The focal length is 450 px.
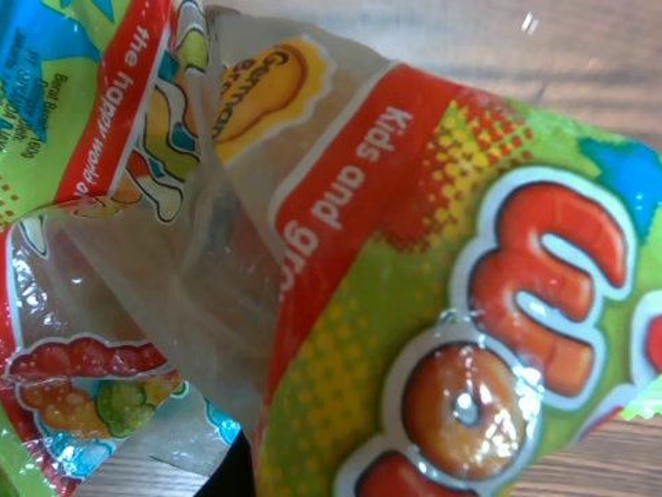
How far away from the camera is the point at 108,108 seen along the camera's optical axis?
0.159 meters

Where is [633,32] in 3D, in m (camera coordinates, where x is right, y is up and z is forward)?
(0.128, 0.091, 0.189)

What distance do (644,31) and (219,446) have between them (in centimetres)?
25.2

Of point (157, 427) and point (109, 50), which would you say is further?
point (157, 427)

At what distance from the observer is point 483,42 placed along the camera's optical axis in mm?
181

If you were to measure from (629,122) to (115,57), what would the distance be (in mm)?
213

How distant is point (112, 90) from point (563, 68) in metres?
0.179

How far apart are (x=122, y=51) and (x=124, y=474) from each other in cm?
17.5

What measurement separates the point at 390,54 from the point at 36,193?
14.3cm

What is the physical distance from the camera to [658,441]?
0.784 feet

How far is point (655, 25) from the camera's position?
19.0cm

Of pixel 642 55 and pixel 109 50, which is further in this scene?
pixel 642 55

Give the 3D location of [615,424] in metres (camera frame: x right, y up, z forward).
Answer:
(0.149, -0.092, 0.233)

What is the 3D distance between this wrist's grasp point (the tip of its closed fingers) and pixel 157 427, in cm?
12.3

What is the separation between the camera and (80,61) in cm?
15.5

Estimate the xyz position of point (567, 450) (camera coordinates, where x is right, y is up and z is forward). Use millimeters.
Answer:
(123, -105, 232)

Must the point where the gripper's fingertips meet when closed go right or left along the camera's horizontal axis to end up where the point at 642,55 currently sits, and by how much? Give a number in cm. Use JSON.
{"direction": "right", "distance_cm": 13.6}

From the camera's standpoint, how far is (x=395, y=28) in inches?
6.87

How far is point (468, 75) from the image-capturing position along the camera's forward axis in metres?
0.183

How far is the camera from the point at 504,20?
0.591 feet

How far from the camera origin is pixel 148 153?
0.521ft

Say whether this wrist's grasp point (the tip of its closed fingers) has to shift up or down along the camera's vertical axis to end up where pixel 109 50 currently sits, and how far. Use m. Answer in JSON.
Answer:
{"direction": "up", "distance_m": 0.104}

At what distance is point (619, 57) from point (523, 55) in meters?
0.045
